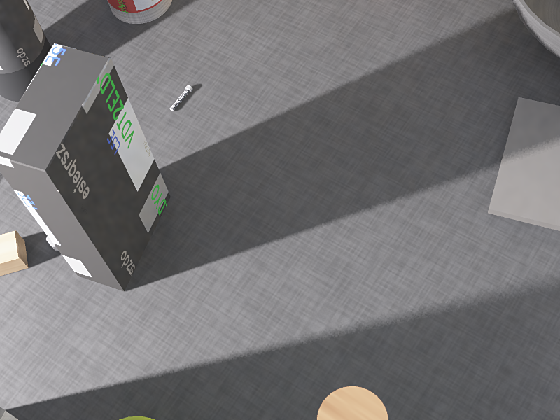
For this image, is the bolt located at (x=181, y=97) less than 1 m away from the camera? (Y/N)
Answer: Y
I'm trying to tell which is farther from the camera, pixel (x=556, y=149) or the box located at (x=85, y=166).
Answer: Pixel (x=556, y=149)
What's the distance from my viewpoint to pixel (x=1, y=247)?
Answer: 0.668 m
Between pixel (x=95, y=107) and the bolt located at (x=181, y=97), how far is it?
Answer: 0.202 m
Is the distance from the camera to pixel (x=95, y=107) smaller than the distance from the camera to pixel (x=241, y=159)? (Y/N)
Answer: Y
